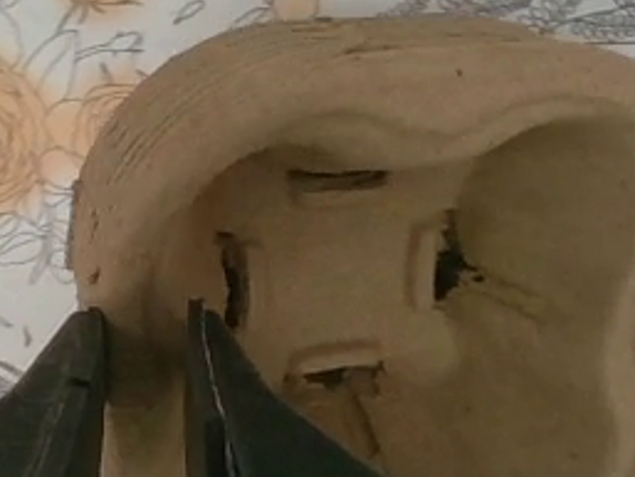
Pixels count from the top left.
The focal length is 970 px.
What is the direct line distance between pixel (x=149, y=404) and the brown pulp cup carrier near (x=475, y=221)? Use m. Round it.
0.08m
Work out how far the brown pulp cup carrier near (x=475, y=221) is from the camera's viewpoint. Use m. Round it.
0.20m
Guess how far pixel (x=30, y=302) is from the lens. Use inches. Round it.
10in
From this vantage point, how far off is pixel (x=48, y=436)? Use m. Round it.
0.09m
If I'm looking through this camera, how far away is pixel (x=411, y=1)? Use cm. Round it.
22cm
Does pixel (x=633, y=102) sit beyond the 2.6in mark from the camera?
yes
